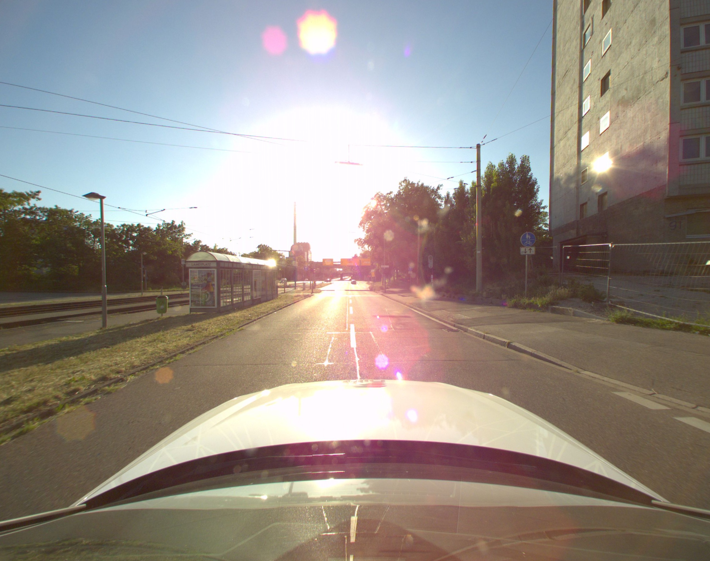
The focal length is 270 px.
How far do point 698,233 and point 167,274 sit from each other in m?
65.7

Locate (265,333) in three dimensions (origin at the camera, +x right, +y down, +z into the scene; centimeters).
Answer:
(-272, 155, 762)

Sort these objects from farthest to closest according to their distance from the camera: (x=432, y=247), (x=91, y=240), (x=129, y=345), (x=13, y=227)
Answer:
(x=91, y=240) → (x=13, y=227) → (x=432, y=247) → (x=129, y=345)

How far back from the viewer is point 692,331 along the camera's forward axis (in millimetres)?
5700

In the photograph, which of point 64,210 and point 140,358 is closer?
point 140,358

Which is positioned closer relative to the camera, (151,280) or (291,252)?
(291,252)

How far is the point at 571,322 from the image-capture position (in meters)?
7.41

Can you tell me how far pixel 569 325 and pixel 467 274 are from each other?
1752 cm

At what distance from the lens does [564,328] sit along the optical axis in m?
6.87

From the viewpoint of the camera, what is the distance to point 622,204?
53.9 feet

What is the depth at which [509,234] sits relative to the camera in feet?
51.3

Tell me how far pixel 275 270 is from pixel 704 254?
82.7ft

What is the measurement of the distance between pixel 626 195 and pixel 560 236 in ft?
31.8

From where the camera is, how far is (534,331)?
684 cm

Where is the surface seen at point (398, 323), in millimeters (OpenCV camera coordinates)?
(1372, 1542, 9421)

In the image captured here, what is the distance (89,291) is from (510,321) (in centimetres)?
5294

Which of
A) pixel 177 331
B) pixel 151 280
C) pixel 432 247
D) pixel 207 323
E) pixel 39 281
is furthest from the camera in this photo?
pixel 151 280

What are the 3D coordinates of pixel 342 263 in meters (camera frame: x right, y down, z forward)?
(-4.09, -3.49, 62.12)

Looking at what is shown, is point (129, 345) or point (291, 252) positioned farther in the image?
point (291, 252)

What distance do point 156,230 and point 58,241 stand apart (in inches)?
604

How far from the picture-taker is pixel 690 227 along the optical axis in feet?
43.6

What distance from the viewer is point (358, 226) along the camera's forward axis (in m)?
63.4

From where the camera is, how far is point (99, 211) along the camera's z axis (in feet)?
29.0
